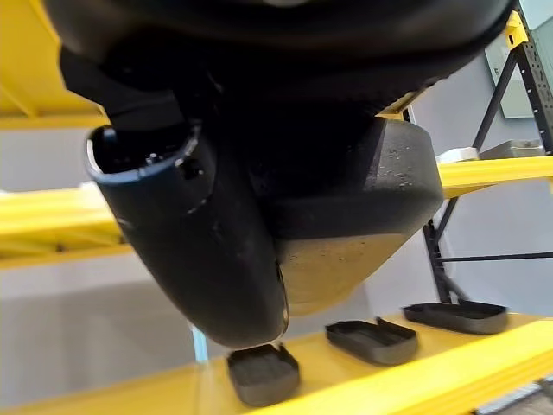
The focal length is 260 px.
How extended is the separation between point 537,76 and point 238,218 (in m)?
1.05

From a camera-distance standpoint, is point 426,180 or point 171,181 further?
point 426,180

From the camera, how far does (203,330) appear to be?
0.274 feet

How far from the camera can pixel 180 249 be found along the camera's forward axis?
0.207 ft

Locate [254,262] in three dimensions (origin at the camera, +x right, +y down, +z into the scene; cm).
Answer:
(-0.6, 1.3, 7.2)

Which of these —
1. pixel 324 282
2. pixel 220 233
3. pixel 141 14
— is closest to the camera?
pixel 141 14

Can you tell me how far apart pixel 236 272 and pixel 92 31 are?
2.25 inches

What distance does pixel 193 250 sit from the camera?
0.06 metres

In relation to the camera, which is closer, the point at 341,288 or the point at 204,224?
the point at 204,224

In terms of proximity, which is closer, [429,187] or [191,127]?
[191,127]

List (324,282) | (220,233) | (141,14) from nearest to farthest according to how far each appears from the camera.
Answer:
(141,14) < (220,233) < (324,282)

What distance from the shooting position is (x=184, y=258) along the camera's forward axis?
6.5cm

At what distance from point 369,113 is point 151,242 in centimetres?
6.2

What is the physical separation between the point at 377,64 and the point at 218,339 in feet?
0.29

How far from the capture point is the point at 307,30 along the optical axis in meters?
0.04

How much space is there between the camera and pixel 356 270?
0.09 metres

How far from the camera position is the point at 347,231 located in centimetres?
7.5

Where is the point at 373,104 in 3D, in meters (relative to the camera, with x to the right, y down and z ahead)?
(0.023, -0.026, 0.062)

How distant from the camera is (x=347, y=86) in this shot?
0.184ft

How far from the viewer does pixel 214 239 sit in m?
0.06

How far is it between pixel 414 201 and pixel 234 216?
0.05 m

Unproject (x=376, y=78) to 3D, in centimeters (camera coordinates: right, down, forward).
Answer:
(2.1, -2.8, 5.4)

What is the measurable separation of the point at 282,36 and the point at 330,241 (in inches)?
2.08
